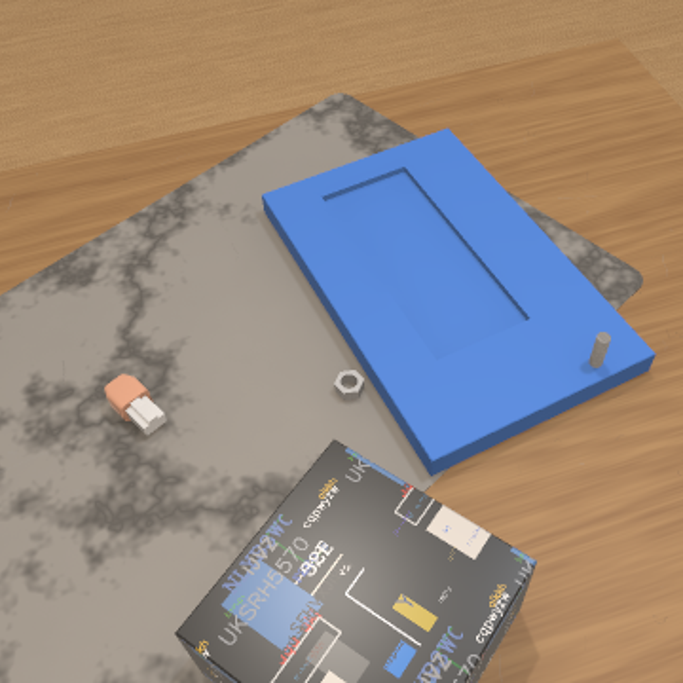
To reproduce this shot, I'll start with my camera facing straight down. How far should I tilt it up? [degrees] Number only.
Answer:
37
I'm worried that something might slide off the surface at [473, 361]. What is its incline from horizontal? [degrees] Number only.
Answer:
0
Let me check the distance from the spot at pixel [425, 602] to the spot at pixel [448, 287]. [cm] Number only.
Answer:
18.6
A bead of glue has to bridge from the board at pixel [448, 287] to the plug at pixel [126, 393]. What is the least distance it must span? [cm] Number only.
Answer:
9.7
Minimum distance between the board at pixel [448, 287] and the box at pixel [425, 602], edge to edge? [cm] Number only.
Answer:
3.1
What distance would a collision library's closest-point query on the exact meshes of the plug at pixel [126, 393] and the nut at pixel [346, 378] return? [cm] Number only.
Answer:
8.1
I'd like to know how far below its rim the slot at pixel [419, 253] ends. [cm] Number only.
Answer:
0.4
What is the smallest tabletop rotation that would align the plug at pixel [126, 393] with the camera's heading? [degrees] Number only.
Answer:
40
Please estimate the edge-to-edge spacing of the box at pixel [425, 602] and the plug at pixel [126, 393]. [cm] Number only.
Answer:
9.1
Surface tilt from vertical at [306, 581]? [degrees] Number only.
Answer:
90
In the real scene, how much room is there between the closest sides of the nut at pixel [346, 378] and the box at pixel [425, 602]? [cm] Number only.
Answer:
5.1
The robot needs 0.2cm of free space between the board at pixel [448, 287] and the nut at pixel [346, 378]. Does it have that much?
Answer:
yes
